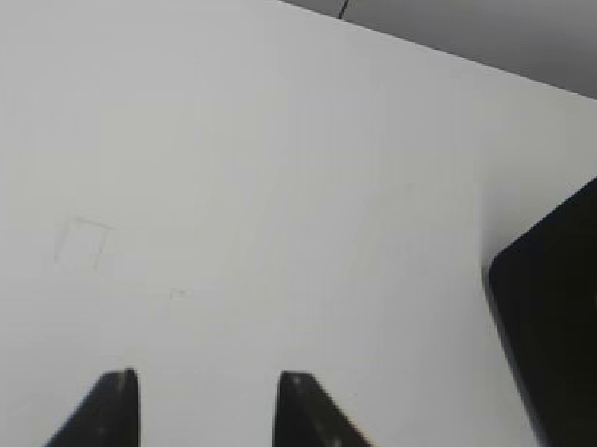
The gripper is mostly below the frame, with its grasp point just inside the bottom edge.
With respect to the fingers, the bag @ x=587, y=341 is located on the right.
The image puts the bag @ x=587, y=341 at a depth of 40.0 centimetres.
